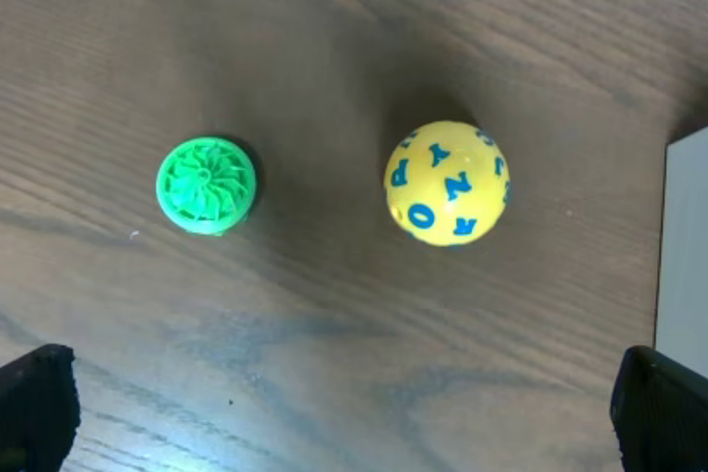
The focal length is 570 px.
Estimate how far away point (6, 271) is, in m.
0.299
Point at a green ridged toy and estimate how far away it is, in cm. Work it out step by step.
Position in the image: (207, 170)
Endpoints: (157, 186), (255, 186)
Apparent size = 255 - 157 = 98 px
Actual size: about 5.1 cm
Depth = focal length * actual size / apparent size = 570 * 5.1 / 98 = 29.7 cm
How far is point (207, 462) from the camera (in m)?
0.286
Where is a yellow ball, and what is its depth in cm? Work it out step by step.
Position in the image: (446, 179)
Endpoints: (386, 183), (509, 183)
Apparent size = 509 - 386 = 123 px
Actual size: about 6.1 cm
Depth = focal length * actual size / apparent size = 570 * 6.1 / 123 = 28.3 cm
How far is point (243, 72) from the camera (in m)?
0.342
